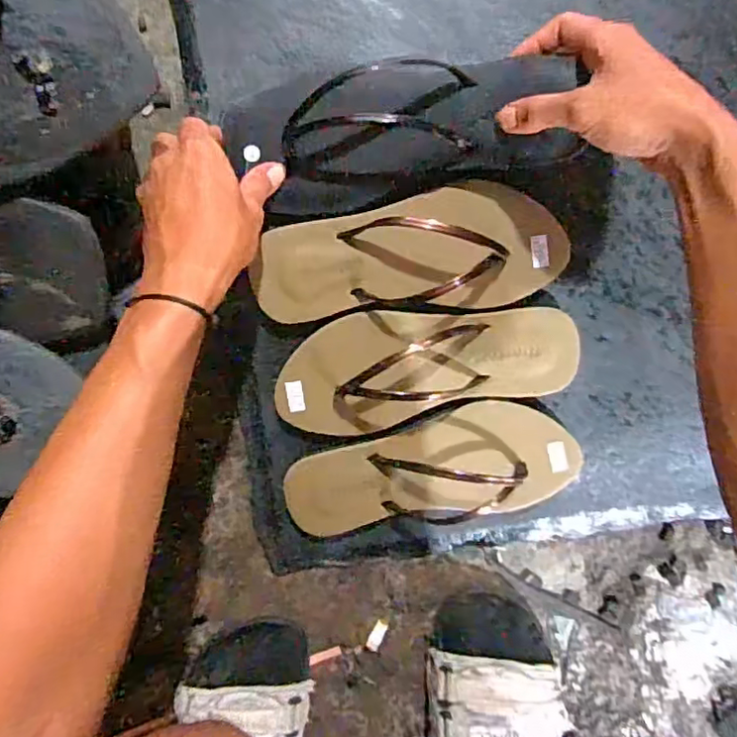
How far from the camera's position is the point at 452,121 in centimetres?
41.9

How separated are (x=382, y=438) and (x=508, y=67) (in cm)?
28.8

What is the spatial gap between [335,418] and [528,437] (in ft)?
0.51

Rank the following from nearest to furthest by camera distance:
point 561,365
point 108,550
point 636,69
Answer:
point 108,550
point 636,69
point 561,365

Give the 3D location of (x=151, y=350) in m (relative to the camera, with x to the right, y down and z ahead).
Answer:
(-0.111, -0.010, 0.314)

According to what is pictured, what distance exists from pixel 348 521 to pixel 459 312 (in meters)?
0.20

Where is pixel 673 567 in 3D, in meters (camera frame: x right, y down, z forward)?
(0.265, 0.172, 0.541)

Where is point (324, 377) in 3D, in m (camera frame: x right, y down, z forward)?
(-0.034, 0.007, 0.479)

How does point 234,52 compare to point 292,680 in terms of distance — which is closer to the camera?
point 234,52

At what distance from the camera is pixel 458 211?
17.64 inches

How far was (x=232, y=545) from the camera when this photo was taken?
53.4cm

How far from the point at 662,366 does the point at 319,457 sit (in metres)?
0.29

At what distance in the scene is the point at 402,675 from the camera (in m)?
0.56

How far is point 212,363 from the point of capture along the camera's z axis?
1.589ft

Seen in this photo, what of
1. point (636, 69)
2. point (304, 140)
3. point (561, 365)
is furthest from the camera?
point (561, 365)

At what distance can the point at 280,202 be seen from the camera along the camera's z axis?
43.9 centimetres

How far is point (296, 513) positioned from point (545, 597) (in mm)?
234

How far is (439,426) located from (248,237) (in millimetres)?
221

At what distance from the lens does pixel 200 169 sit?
0.36 m

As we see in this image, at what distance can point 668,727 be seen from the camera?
1.870ft

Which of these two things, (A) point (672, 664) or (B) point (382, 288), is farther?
(A) point (672, 664)

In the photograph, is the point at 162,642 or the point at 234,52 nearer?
the point at 234,52

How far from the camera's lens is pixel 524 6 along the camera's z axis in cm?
42.8
